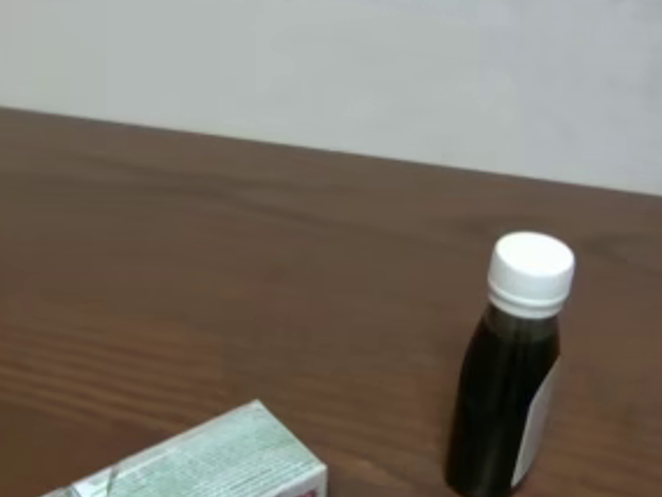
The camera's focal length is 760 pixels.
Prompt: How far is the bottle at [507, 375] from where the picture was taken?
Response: 28.7 centimetres

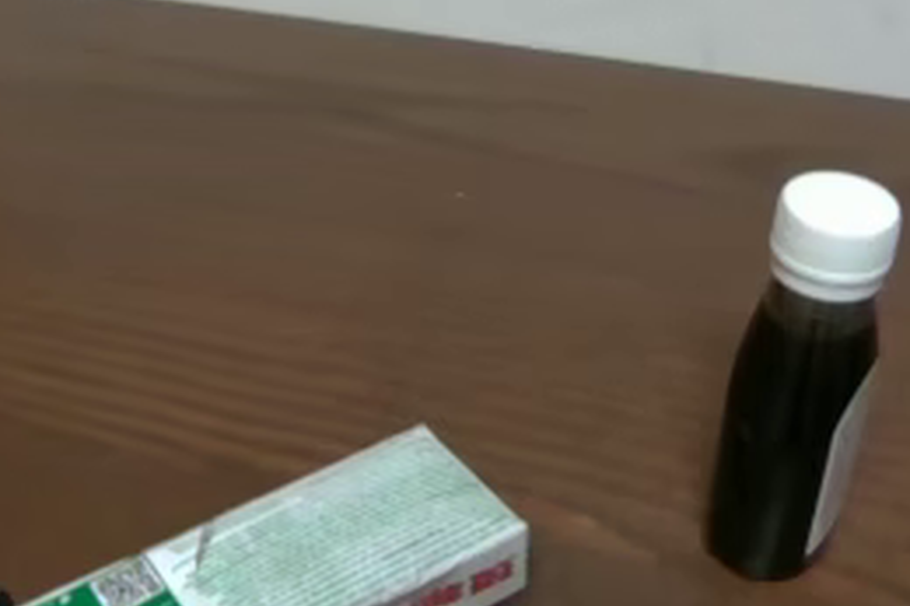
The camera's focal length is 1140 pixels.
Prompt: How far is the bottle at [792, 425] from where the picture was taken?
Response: 29.2 centimetres

